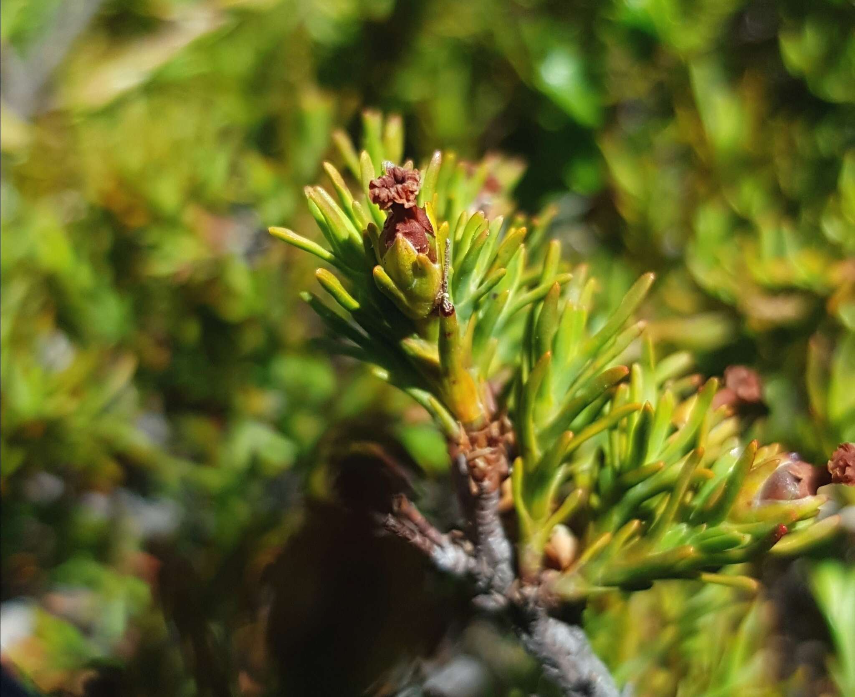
real length of the cluster of leaves seen at (553, 388)? In mm, please.
38 mm
Can you estimate how wide the cluster of leaves seen at (553, 388) actually is? In mm, please.
17 mm
How far away does the cluster of leaves seen at (553, 388) sit from the point where this was shot? In mm, please.
71 mm
